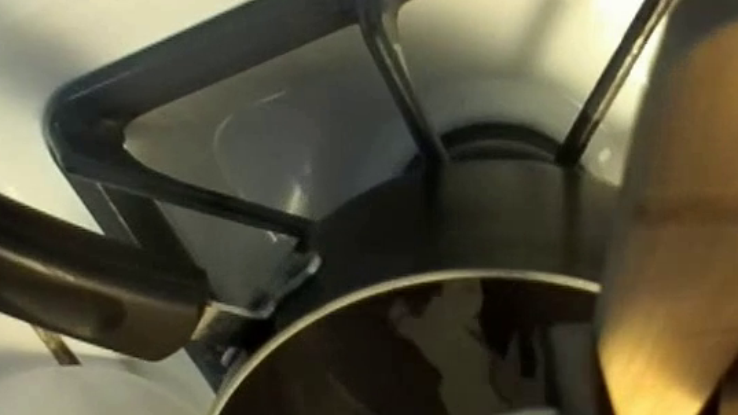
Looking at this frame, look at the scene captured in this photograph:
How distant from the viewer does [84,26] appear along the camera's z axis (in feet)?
1.168

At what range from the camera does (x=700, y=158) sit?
0.110 meters

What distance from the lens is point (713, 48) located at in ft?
0.318

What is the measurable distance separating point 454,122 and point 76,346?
179mm

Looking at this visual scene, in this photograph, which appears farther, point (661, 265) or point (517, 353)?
point (517, 353)

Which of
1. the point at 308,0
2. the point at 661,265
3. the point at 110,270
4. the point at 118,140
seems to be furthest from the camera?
the point at 118,140

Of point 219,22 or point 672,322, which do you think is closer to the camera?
point 672,322

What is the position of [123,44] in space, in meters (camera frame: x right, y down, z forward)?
(-0.082, -0.055, 0.359)

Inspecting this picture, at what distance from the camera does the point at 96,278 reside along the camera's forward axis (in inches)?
10.07

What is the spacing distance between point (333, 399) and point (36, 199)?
0.133 meters

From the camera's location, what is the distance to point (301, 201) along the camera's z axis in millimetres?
394

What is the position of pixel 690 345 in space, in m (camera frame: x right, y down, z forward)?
(0.047, 0.020, 0.143)

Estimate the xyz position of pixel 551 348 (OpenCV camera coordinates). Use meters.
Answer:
(0.030, 0.023, 0.159)

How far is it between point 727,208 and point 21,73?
30.1 centimetres

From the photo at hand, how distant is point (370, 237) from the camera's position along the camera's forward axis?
0.287 metres

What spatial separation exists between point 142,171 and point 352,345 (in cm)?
9.9

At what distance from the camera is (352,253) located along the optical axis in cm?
28.3

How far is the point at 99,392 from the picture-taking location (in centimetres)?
40.1

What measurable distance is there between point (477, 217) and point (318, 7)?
0.335ft

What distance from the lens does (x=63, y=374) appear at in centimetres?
40.9

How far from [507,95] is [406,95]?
0.161ft

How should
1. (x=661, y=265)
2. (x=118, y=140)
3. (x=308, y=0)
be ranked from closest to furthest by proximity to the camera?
(x=661, y=265), (x=308, y=0), (x=118, y=140)

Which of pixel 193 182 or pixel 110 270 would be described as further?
pixel 193 182
